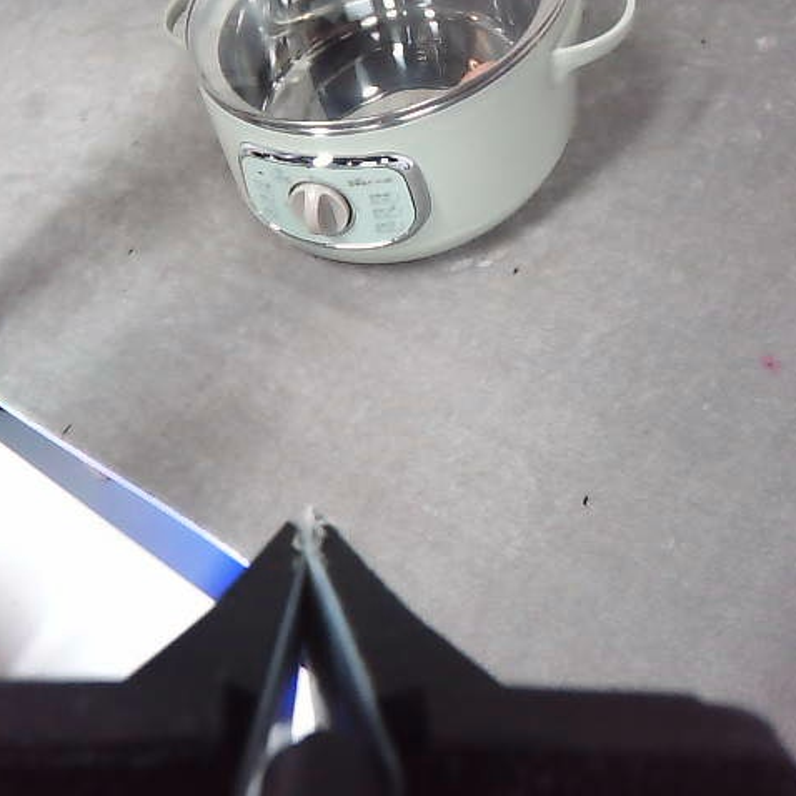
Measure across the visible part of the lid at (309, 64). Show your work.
Actual size ~ 19.3 cm
Opposite edges: (197, 64), (512, 64)
Size in the image = 512 - 197 = 315 px
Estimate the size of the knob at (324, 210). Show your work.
Actual size ~ 3.8 cm
Opposite edges: (302, 184), (342, 232)
Size in the image = sqrt((342 - 302)**2 + (232 - 184)**2) = 62 px
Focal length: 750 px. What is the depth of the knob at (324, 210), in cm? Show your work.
Depth = focal length * actual size / size in the image = 750 * 3.8 / 62 = 46.0 cm
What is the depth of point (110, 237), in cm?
60.2
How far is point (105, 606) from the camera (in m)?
0.456
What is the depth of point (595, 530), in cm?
40.4
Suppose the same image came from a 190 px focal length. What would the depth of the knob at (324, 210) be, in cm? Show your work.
Depth = focal length * actual size / size in the image = 190 * 3.8 / 62 = 11.6 cm
